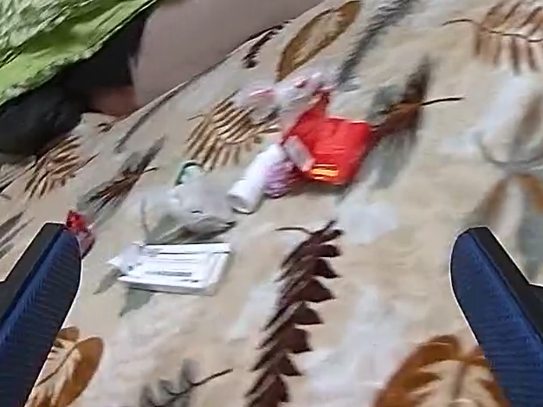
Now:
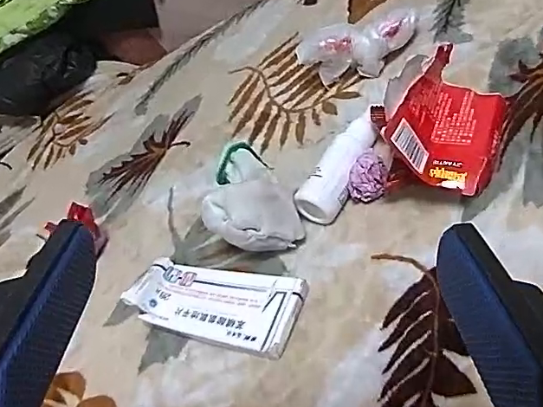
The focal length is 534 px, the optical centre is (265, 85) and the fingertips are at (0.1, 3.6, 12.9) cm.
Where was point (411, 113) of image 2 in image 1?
[301, 133]
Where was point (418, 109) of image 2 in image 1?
[306, 131]
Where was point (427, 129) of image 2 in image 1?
[313, 144]
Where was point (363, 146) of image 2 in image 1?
[275, 159]
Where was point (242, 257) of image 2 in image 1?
[194, 238]
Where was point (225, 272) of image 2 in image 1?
[181, 245]
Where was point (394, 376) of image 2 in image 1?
[284, 294]
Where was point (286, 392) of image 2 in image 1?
[217, 313]
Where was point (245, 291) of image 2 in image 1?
[194, 254]
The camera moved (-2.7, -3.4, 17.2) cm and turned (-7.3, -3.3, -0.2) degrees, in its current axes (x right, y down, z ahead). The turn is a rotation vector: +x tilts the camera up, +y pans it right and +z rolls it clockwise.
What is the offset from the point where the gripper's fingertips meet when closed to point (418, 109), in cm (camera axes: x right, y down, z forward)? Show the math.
Match in image 1: (306, 131)
Lens distortion: too large to triangulate
Depth by eye ≈ 30.6 cm
Right of the camera ≈ 9.1 cm
Down from the camera ≈ 1.4 cm
From the fingertips = (right, down, depth) − fingertips = (9.1, 1.4, 30.6) − (0.1, 3.6, 12.9) = (9.0, -2.2, 17.7) cm
Between the fingers? no
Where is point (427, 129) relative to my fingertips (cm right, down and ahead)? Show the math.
Match in image 1: (313, 144)
Lens distortion: too large to triangulate
Depth by eye ≈ 30.6 cm
Right of the camera ≈ 9.6 cm
Down from the camera ≈ 2.6 cm
From the fingertips = (right, down, depth) − fingertips = (9.6, 2.6, 30.6) − (0.1, 3.6, 12.9) = (9.5, -1.0, 17.7) cm
Between the fingers? no
